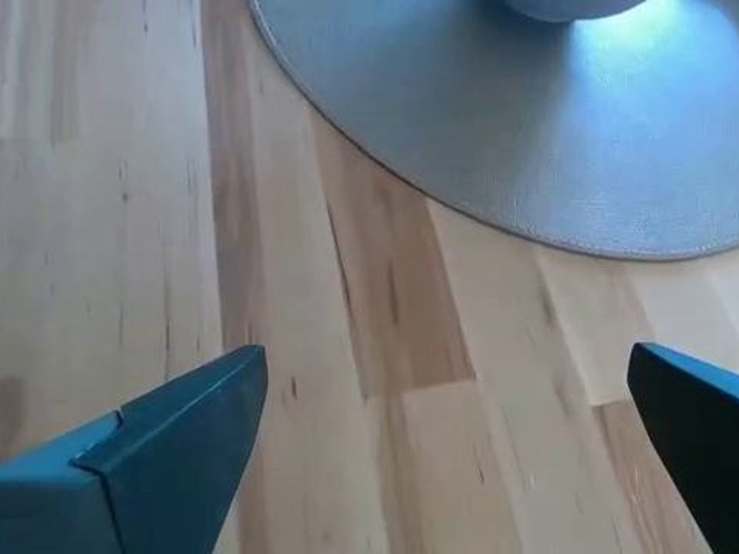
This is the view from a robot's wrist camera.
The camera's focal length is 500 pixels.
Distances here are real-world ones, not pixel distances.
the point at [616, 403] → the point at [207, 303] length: 15 cm
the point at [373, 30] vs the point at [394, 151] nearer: the point at [394, 151]
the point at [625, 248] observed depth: 21 cm
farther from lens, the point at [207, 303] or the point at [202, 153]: the point at [202, 153]
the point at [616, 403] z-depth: 18 cm
